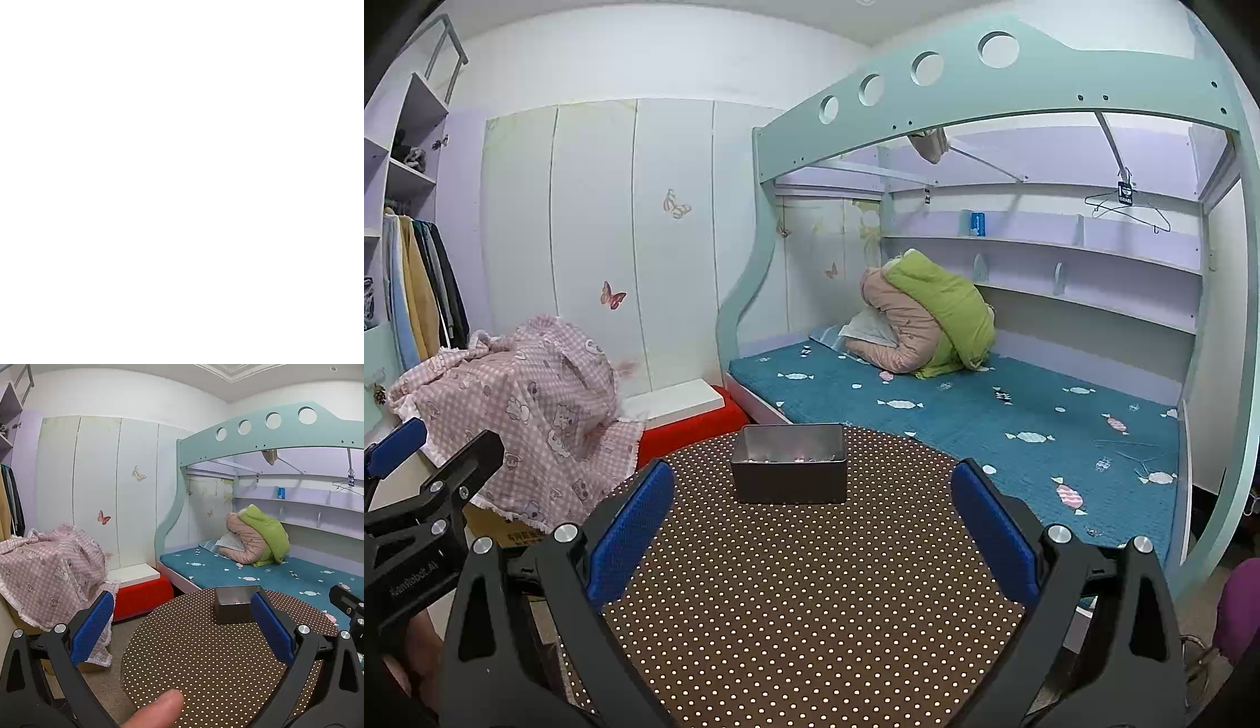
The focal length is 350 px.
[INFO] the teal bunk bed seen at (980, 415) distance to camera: 1.13 metres
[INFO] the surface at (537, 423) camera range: 0.67 metres
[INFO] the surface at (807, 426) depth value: 0.49 metres
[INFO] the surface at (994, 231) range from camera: 1.52 metres
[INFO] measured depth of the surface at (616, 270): 1.34 metres
